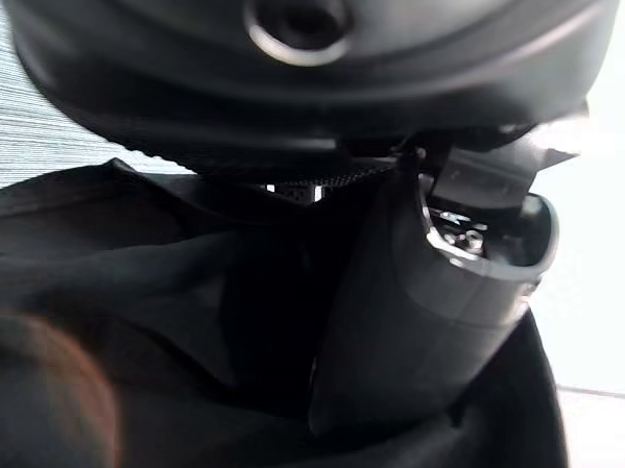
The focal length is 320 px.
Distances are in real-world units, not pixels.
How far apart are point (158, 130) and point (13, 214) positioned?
155mm

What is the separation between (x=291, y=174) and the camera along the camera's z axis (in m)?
0.093

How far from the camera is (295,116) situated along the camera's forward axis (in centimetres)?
5.7

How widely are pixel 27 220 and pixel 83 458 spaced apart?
13.6 cm

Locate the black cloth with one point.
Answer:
(138, 296)

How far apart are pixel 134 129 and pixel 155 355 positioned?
69mm

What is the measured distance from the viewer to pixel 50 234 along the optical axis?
6.21 inches

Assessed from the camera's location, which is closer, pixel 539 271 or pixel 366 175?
pixel 539 271

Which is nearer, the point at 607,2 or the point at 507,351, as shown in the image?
the point at 607,2

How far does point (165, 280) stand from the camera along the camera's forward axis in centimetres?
12.0

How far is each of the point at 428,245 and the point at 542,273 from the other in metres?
0.022

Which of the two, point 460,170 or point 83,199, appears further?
point 83,199

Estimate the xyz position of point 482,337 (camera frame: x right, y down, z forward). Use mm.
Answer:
(36, 22, 64)

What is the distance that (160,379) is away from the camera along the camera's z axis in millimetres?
94

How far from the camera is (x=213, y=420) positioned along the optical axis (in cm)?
8.5

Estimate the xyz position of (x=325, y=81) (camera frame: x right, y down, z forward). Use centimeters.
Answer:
(0.2, -2.4, 5.1)

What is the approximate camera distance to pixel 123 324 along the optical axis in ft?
0.347

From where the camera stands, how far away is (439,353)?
6.6 centimetres
